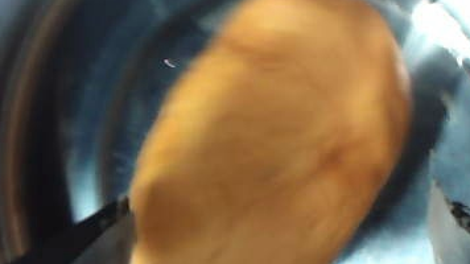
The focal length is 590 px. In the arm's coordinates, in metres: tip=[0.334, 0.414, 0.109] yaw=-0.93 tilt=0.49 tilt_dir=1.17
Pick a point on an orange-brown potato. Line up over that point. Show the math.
Orange-brown potato: pixel (267, 166)
Going straight down, the gripper lands at: (284, 213)
Error right in the picture ~ 0.000 m
Error up in the picture ~ 0.011 m
Picture right, in the arm's axes = (cos(yaw), sin(yaw)) = (cos(-0.93), sin(-0.93)) = (0.598, -0.802)
Picture up, in the arm's axes = (-sin(yaw), cos(yaw)) = (0.802, 0.598)
Move = error right * picture right + error up * picture up = 0.000 * (0.598, -0.802) + 0.011 * (0.802, 0.598) = (0.009, 0.007) m
Goal = tip + move = (0.334, 0.414) + (0.009, 0.007) = (0.343, 0.421) m
Length of the move = sqrt(0.009**2 + 0.007**2) = 0.011 m
Lined up already (within 0.02 m)? 0.011 < 0.02, so yes
